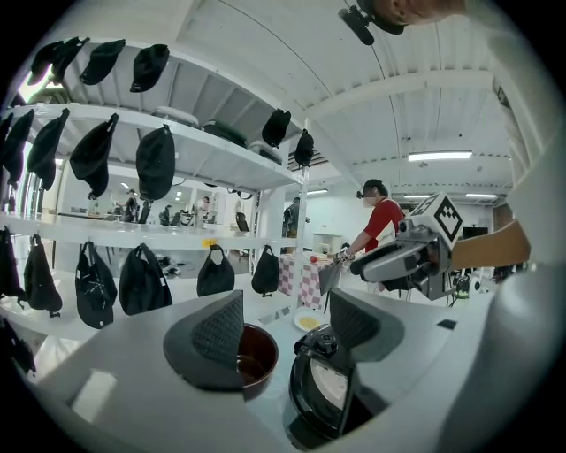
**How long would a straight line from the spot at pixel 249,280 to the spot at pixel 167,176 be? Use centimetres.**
About 101.5 centimetres apart.

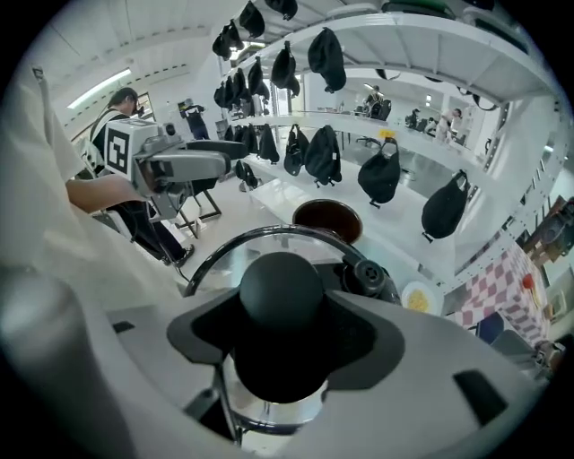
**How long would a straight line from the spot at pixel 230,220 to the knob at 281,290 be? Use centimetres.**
About 160.7 centimetres apart.

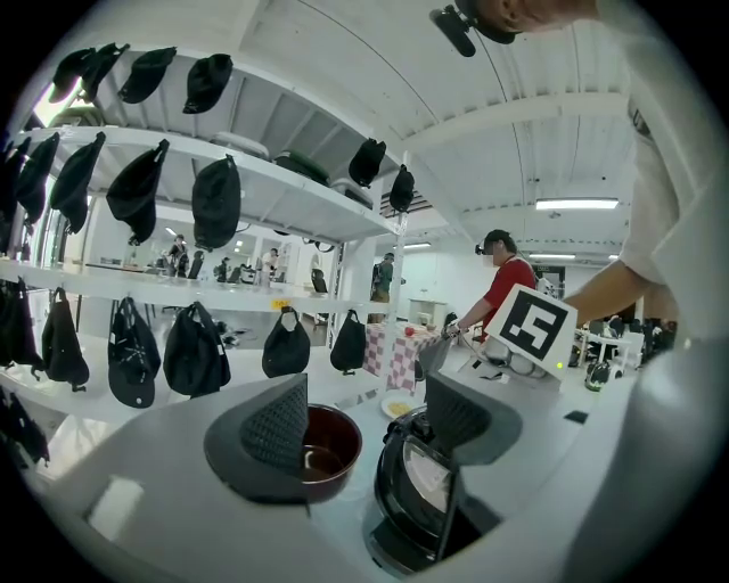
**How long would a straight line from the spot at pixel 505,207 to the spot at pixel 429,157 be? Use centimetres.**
About 184.1 centimetres apart.

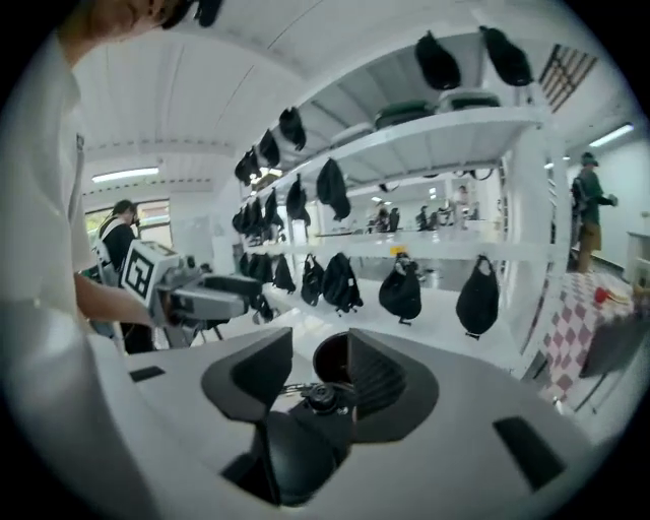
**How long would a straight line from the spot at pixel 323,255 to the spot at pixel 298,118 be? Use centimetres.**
About 74.1 centimetres apart.

